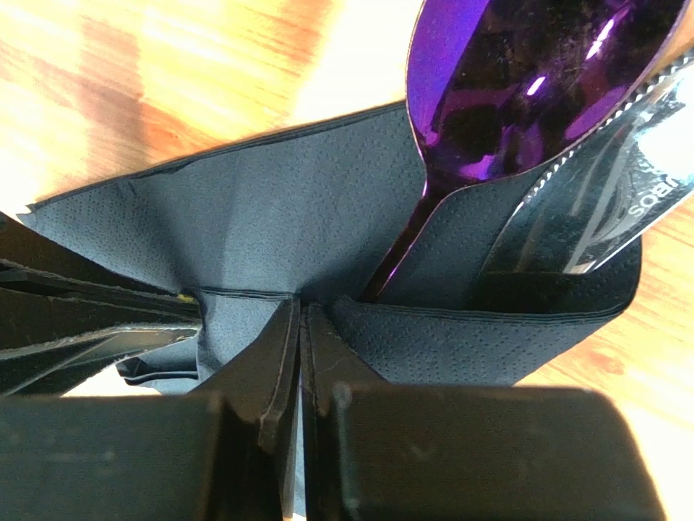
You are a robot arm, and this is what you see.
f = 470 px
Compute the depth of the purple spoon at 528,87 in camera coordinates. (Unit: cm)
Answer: 9.3
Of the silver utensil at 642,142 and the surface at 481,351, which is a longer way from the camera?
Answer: surface at 481,351
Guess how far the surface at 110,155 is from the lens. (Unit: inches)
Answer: 5.8
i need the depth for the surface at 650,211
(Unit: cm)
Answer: 10.1
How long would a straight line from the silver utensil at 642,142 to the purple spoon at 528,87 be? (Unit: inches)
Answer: 1.0
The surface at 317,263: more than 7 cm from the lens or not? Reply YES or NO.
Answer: YES
